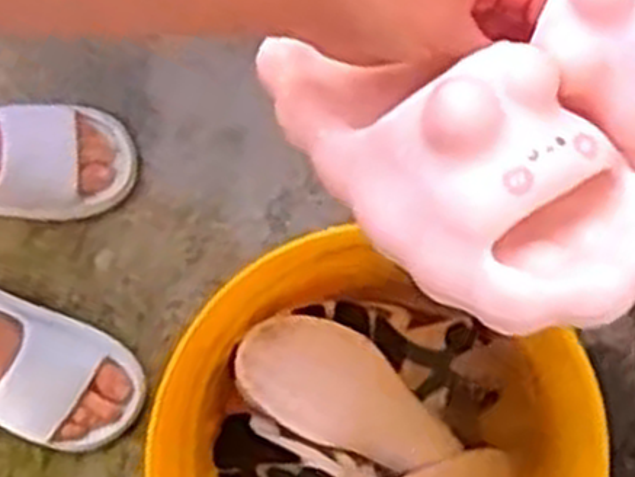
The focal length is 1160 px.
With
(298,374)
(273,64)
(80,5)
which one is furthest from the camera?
(298,374)

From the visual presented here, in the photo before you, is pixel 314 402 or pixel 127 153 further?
pixel 127 153

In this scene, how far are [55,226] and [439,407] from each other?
0.436 m

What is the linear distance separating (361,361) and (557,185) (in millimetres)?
457

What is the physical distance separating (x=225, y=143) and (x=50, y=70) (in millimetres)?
196

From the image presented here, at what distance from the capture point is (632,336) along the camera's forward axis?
1125 millimetres

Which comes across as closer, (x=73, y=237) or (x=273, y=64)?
(x=273, y=64)

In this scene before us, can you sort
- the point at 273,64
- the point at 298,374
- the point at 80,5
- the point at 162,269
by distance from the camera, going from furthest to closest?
the point at 162,269, the point at 298,374, the point at 273,64, the point at 80,5

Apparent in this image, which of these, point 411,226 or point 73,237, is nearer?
point 411,226

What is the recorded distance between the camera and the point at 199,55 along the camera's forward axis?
1.191 metres

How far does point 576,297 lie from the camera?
511 millimetres

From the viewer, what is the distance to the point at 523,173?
516 millimetres

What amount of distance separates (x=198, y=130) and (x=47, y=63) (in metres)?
0.169

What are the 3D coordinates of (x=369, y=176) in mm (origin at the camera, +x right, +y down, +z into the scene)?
(25, -29, 553)

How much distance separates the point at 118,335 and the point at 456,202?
711mm

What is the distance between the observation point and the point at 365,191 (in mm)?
554

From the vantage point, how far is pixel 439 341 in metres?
1.037

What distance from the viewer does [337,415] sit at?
94.1 centimetres

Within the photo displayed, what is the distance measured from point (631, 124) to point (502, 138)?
0.081 metres

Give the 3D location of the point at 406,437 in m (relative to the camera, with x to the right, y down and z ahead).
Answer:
(0.075, 0.163, 0.984)

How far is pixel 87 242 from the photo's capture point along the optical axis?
3.985ft

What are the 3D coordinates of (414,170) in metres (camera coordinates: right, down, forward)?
(0.045, -0.031, 0.533)

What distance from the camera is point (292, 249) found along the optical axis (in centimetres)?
83.9
